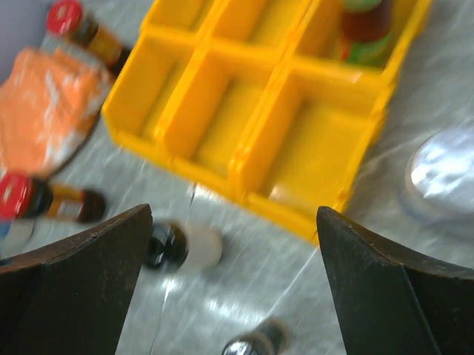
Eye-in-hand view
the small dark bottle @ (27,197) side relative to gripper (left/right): left
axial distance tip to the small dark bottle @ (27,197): 13.1 centimeters
